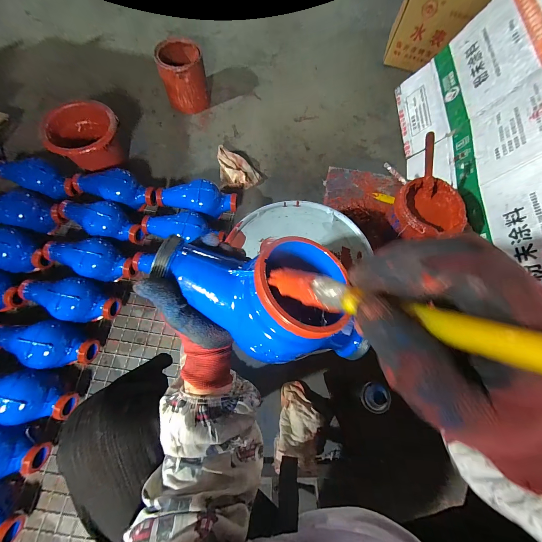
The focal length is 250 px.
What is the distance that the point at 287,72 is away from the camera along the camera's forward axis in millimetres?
1077

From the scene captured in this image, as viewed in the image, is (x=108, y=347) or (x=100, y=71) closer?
(x=108, y=347)

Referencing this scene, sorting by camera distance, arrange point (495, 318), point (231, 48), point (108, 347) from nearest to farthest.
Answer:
point (495, 318) → point (108, 347) → point (231, 48)

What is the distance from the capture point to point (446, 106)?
85.7 centimetres

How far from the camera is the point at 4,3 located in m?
1.213

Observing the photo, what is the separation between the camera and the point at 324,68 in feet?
3.523

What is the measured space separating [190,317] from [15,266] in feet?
2.778

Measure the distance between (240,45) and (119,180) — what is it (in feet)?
2.858

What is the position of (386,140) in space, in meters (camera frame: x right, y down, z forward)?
(0.445, -0.504, 0.975)

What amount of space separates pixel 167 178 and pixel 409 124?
934 millimetres

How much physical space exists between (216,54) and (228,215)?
809mm

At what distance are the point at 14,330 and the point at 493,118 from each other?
1422 millimetres

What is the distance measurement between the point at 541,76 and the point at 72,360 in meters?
1.393

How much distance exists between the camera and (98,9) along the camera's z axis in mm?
1266

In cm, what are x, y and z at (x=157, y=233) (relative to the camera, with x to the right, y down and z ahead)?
(-35.7, -11.7, 79.5)

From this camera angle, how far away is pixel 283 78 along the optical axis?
1071 millimetres

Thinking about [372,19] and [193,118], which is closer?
[193,118]

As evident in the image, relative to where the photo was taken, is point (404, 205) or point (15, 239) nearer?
point (404, 205)

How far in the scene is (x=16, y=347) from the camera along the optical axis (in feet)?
1.986

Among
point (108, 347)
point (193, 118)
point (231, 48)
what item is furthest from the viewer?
point (231, 48)

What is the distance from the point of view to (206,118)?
1.015 meters

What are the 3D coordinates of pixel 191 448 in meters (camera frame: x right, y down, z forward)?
(-0.081, 0.180, 0.257)
